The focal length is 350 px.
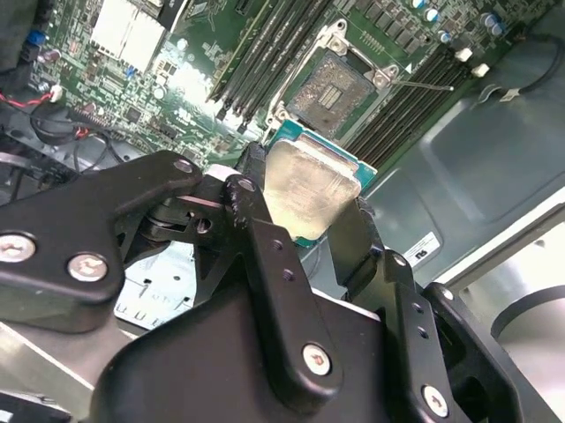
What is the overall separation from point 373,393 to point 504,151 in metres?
0.23

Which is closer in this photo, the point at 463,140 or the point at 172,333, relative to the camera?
the point at 172,333

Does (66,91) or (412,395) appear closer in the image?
(412,395)

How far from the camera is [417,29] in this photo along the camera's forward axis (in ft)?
0.87

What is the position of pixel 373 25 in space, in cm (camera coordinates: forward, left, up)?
(26.4, -7.1, 14.0)

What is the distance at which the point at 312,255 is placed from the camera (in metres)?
0.38

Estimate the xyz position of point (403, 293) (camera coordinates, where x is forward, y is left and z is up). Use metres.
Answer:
(0.098, -0.034, -0.023)

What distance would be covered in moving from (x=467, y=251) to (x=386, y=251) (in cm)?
11.5

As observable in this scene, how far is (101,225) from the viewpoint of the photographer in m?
0.07

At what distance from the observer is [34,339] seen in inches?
2.16

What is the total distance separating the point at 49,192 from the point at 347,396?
0.233 feet

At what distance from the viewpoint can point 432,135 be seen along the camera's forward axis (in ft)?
1.02

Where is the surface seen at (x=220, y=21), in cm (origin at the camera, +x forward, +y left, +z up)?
(26.5, 4.6, 14.4)

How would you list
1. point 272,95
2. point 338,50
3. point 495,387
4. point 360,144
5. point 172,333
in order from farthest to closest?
point 360,144, point 272,95, point 338,50, point 495,387, point 172,333

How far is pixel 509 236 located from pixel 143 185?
0.19m

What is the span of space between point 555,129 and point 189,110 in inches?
10.50

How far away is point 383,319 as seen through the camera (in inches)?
3.65

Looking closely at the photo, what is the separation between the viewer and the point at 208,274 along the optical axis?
0.10 meters

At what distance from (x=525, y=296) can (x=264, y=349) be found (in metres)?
0.36

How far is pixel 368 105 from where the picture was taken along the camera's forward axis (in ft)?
0.98

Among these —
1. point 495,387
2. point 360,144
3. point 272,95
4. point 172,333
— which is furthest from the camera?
point 360,144

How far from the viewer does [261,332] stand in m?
0.07

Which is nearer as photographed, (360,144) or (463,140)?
(463,140)
